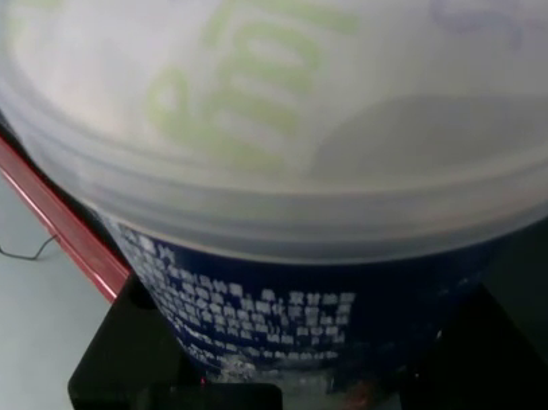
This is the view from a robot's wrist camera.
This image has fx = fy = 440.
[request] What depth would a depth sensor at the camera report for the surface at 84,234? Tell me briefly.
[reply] Estimated at 33 centimetres.
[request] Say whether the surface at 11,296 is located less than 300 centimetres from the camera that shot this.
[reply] Yes
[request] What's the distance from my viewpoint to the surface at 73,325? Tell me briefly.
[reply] Approximately 121 centimetres.
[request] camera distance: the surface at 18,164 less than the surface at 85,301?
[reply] Yes
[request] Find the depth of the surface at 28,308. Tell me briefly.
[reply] Its depth is about 125 centimetres.
